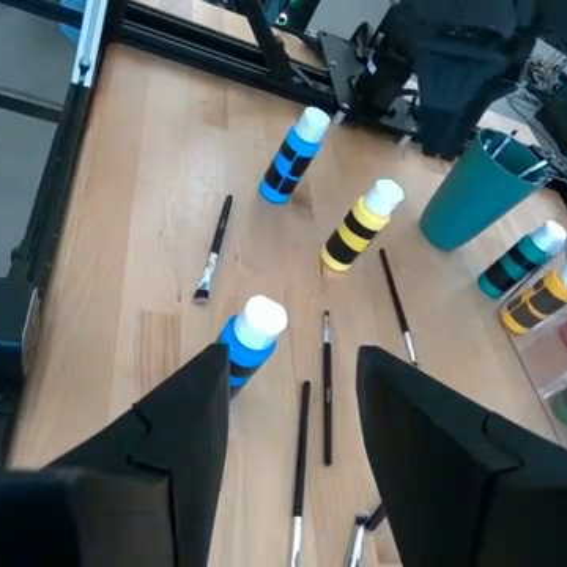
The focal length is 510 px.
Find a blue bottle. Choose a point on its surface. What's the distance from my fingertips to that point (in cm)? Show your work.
Where the fingertips would meet: pixel (301, 367), depth ≈ 10.9 cm
Blue bottle: pixel (301, 144), depth ≈ 47.5 cm
Ahead = object depth - fingertip depth = 47.5 - 10.9 = 36.6 cm
Right of the fingertips ≈ 3.6 cm
Down from the fingertips ≈ -14.4 cm
Total distance = sqrt(ahead^2 + right^2 + down^2) = sqrt(36.6^2 + 3.6^2 + (-14.4)^2) = 39.5 cm
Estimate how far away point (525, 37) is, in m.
0.36
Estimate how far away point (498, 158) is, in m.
0.56
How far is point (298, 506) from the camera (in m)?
0.34
